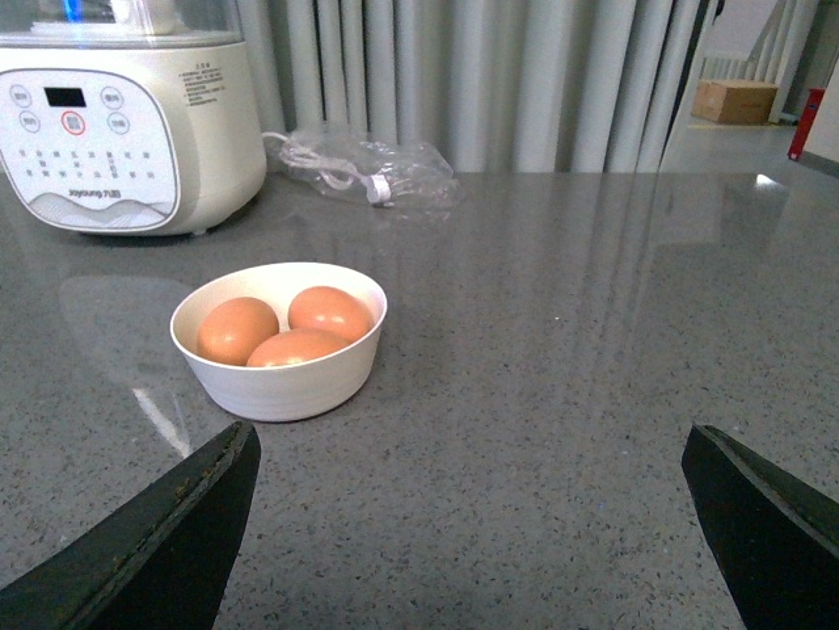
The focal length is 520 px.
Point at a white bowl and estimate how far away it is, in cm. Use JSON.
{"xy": [290, 393], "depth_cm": 25.6}
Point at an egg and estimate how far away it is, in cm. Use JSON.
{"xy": [240, 322], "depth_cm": 28.8}
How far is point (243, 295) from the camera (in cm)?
32.4
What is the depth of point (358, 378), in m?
0.286
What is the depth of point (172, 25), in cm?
43.1
